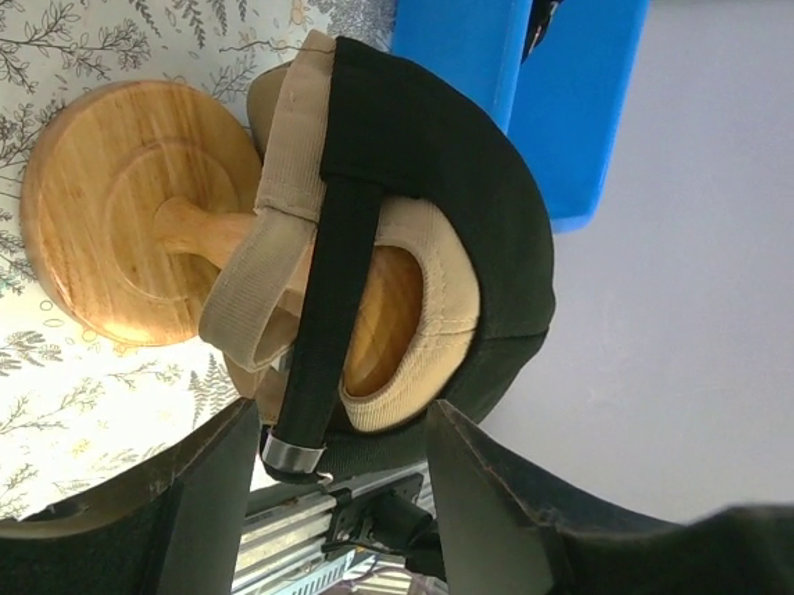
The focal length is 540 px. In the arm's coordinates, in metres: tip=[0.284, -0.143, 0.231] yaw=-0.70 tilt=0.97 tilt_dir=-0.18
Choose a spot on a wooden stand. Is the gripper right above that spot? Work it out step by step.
Wooden stand: pixel (142, 180)
Going straight down, the gripper lands at: (1, 258)
Gap right in the image ~ 0.068 m
Gap up in the image ~ 0.032 m
Image right, in the arm's axes = (cos(yaw), sin(yaw)) = (cos(-0.70), sin(-0.70)) = (0.765, -0.644)
Image up, in the arm's axes = (-sin(yaw), cos(yaw)) = (0.644, 0.765)
Move = gap right * image right + gap up * image up = 0.068 * (0.765, -0.644) + 0.032 * (0.644, 0.765) = (0.073, -0.019) m
New position = tip + move = (0.284, -0.143) + (0.073, -0.019) = (0.357, -0.162) m
Distance to move = sqrt(0.073**2 + (-0.019)**2) = 0.075 m
Lined up (within 0.02 m)? 0.075 >= 0.02, so no
